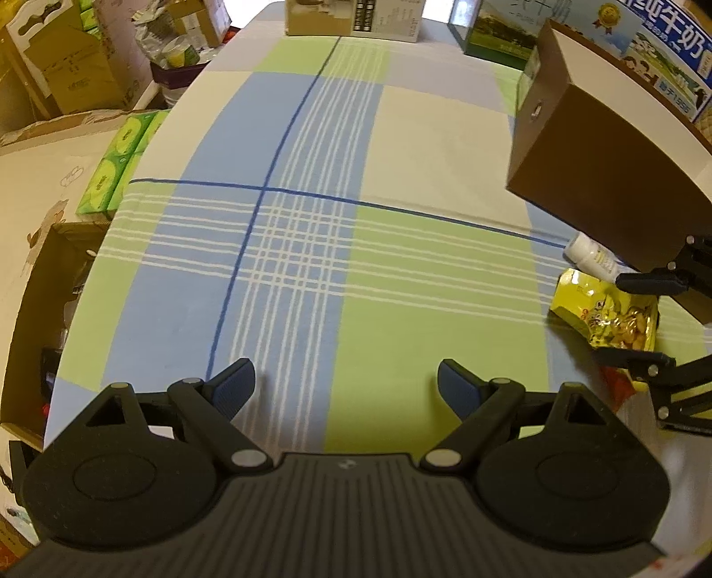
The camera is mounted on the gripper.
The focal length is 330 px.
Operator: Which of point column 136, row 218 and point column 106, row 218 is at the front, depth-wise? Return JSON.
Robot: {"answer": "point column 136, row 218"}
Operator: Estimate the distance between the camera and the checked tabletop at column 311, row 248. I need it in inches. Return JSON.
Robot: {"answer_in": 8.7}
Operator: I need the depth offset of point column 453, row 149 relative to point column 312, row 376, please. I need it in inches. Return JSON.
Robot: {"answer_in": 3.6}
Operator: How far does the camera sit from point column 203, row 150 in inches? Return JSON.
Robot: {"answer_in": 9.9}
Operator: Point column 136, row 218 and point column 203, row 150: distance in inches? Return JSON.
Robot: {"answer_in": 3.2}
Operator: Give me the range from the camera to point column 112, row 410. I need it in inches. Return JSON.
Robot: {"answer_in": 2.8}
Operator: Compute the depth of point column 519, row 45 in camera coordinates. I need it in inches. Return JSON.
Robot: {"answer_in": 13.3}
